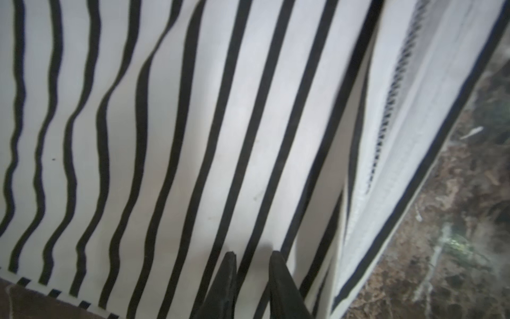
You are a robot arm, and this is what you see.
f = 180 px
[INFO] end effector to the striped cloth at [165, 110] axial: 33 millimeters
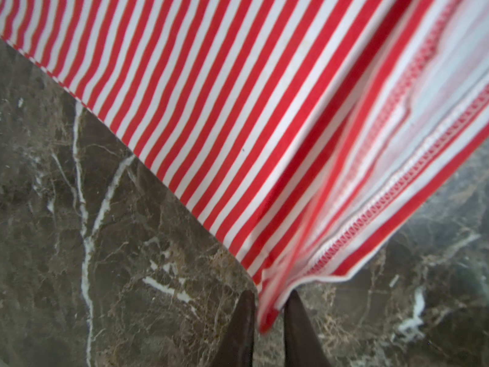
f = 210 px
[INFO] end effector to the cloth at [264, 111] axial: 43 millimeters
